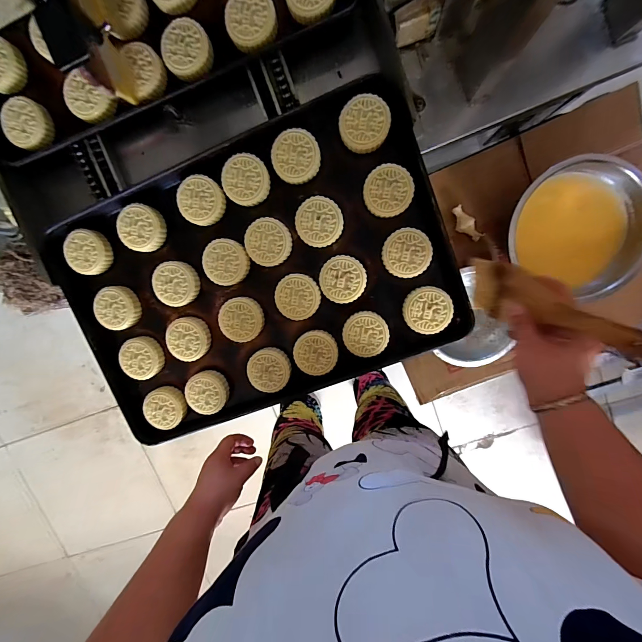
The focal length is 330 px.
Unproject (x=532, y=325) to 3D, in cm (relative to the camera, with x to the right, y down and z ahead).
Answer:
(23.7, 0.5, 36.8)

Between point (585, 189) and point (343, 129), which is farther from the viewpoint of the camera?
point (585, 189)

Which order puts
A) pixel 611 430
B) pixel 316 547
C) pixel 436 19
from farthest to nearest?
pixel 436 19
pixel 611 430
pixel 316 547

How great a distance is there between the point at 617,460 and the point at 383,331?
294mm

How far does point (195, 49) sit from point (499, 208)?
1.855 ft

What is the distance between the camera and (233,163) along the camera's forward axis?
479mm

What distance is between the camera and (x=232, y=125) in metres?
0.551

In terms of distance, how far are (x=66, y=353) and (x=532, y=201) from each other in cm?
179.3

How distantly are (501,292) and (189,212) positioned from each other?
45.8 cm

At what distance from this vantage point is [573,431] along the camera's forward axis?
0.358 meters

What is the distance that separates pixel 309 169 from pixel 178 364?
15.25 inches

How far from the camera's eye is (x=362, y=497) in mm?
287

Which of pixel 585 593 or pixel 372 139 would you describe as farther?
pixel 372 139

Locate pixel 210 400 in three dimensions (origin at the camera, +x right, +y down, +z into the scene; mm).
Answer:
(-185, 133, 549)

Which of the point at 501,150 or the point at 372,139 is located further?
the point at 501,150

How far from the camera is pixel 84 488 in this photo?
1.518 meters

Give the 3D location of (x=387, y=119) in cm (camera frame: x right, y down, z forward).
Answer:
(9.3, -28.1, 45.8)

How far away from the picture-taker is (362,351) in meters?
0.512

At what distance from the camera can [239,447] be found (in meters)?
0.547

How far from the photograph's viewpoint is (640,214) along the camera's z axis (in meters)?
0.539

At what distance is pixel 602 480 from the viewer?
33.1 cm

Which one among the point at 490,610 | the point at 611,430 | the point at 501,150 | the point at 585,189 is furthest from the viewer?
the point at 501,150

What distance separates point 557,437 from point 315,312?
1.157 ft
